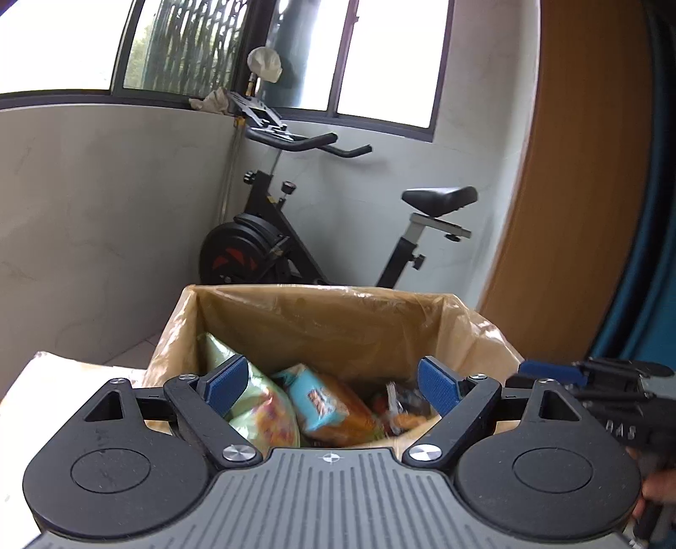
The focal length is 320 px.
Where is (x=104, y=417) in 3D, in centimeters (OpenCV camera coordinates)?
(-7.2, 4.1, 6.6)

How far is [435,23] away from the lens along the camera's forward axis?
95.0 cm

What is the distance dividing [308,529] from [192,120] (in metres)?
1.28

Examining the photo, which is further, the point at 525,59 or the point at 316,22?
the point at 316,22

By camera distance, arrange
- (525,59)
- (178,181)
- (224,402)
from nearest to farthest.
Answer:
(224,402), (525,59), (178,181)

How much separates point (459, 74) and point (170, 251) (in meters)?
1.31

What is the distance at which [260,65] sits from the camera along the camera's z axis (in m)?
1.13

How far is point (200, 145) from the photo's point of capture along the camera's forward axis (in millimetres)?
1061

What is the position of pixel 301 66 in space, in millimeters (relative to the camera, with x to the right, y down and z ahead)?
(-206, -1026, 1231)

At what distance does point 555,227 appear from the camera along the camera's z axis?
20.58 inches

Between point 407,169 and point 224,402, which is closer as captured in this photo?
point 224,402

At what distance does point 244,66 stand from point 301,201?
0.78 metres

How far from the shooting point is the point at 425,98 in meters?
1.09

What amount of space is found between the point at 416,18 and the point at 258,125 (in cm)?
87.8

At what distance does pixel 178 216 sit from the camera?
1079 mm

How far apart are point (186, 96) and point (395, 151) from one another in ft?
2.98

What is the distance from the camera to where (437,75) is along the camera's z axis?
1028 millimetres

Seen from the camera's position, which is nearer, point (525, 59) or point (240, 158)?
point (525, 59)

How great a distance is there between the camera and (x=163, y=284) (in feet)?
3.62

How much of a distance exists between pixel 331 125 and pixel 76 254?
1080 mm

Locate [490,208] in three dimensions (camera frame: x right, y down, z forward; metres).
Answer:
(0.538, -0.264, 1.039)

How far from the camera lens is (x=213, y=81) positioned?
1.20 metres

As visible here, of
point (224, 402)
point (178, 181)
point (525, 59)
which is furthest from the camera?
point (178, 181)
